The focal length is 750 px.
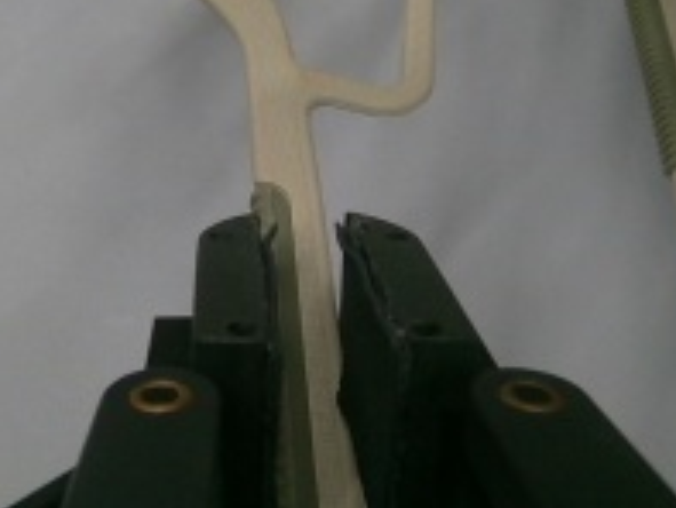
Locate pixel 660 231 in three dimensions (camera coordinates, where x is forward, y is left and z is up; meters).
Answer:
(0.200, -0.080, 0.006)

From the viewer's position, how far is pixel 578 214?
0.201 metres

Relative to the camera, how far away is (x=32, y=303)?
0.183 meters

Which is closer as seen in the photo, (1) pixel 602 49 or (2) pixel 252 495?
(2) pixel 252 495

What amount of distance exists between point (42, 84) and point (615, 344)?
0.172 m

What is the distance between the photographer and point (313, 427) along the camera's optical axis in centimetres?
8.7

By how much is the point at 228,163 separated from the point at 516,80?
0.280ft

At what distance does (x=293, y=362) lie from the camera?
0.090 meters

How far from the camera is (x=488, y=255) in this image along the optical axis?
19.5 centimetres

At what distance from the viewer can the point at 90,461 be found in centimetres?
6.1

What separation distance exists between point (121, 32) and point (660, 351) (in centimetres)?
17.2

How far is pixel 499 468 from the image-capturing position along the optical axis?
0.067 meters

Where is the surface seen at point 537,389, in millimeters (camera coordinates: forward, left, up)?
(76, -19, -13)

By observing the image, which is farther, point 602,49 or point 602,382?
point 602,49

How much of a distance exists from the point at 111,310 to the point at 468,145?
105 mm

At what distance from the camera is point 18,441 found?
16.8cm

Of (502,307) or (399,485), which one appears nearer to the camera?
(399,485)

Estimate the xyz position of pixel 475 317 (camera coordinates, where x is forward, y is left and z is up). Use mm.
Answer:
(187, -32, -15)

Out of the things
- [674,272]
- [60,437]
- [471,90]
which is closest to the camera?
[60,437]

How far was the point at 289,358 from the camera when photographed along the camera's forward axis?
0.297 feet

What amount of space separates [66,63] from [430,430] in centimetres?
18.3

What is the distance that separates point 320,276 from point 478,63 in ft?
0.475

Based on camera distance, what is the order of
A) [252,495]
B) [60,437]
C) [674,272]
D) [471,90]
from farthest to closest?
[471,90], [674,272], [60,437], [252,495]
